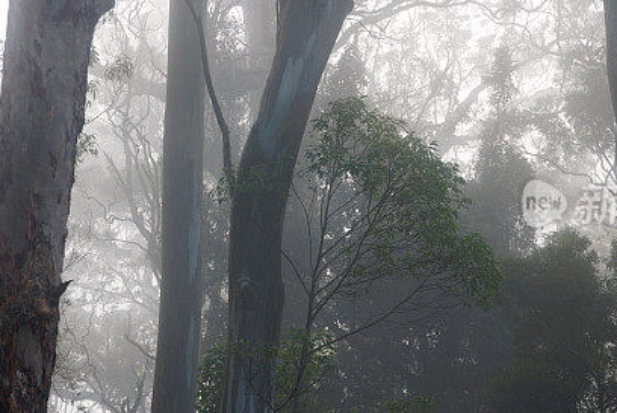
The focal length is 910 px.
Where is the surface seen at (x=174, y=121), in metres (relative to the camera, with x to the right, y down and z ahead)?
(-1.59, -1.00, 10.67)

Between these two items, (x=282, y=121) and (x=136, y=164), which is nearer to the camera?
(x=282, y=121)

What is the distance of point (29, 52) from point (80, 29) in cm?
30

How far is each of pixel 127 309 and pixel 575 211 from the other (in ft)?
49.4

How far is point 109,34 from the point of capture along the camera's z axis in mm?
22111

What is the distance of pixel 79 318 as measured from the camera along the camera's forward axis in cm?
2863

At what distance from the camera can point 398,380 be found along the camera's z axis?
1353cm

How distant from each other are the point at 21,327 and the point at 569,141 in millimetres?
16895

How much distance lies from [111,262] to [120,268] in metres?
0.42

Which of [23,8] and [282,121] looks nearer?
[23,8]

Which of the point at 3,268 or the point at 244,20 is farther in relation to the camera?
the point at 244,20

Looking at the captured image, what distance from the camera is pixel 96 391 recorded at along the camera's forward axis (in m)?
23.7

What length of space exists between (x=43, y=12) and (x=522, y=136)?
1644 centimetres

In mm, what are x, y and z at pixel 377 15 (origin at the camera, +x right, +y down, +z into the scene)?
(1594, -4451, 21293)

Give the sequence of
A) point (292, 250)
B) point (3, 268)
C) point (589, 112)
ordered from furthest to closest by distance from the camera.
point (589, 112) > point (292, 250) > point (3, 268)

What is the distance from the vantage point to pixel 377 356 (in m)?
13.7

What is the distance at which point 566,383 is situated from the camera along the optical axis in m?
11.3

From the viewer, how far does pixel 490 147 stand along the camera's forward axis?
1501 centimetres

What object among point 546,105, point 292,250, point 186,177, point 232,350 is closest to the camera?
point 232,350

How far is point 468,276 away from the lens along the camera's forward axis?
24.1ft

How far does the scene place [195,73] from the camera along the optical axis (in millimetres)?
10898

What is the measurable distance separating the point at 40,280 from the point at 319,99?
13854 millimetres

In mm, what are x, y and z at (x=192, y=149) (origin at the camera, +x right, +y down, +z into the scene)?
(-1369, -679, 10644)
